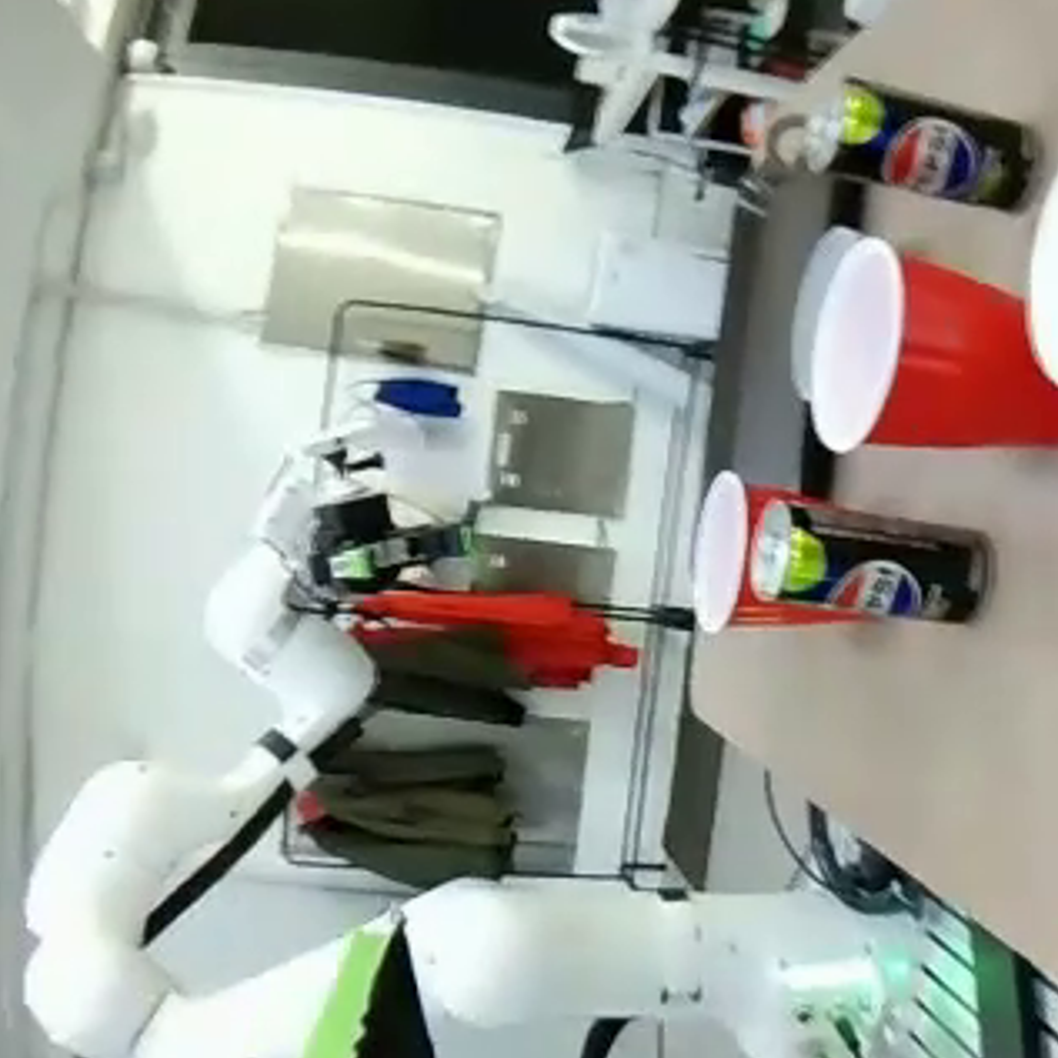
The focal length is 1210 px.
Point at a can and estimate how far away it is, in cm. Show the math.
Pixel: (832, 559)
Edges: (756, 547), (984, 580)
Apparent size = sqrt((984 - 756)**2 + (580 - 547)**2) = 230 px
Physical size ~ 12.0 cm
Distance = focal length * physical size / apparent size = 1210 * 12.0 / 230 = 63.1 cm
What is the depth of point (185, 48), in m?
3.650
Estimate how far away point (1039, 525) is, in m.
0.577
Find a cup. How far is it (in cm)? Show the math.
Pixel: (922, 362)
Edges: (942, 269), (947, 446)
Apparent size = sqrt((947 - 942)**2 + (446 - 269)**2) = 177 px
Physical size ~ 7.9 cm
Distance = focal length * physical size / apparent size = 1210 * 7.9 / 177 = 54.0 cm
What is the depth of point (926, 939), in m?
0.950
